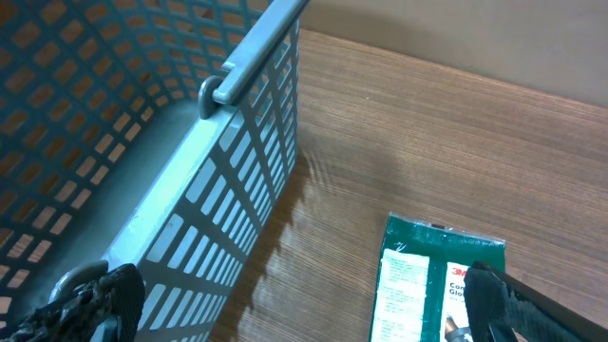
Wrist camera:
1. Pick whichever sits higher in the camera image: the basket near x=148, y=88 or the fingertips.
The basket near x=148, y=88 is higher in the camera image.
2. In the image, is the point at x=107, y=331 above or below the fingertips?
In the image, the point at x=107, y=331 is below the fingertips.
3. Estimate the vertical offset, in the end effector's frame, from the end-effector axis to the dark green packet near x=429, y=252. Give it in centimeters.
The gripper should go 17.5 centimeters down.
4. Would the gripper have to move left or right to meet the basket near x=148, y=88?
Left, that's it.
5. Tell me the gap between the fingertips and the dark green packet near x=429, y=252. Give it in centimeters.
roughly 31.6 centimeters
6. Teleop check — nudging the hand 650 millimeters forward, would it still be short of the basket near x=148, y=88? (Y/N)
N
